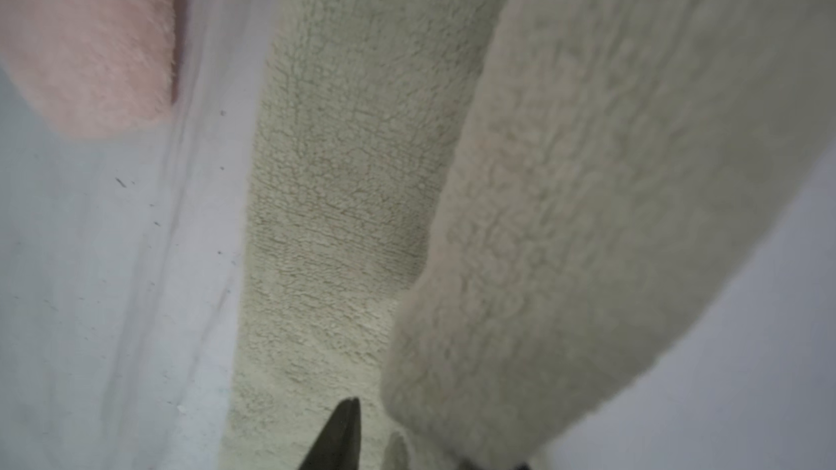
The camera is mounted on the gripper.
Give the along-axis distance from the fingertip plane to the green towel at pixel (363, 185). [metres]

0.037 m

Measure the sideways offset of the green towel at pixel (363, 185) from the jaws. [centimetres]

1.8 cm left

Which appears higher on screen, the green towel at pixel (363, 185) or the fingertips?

the green towel at pixel (363, 185)

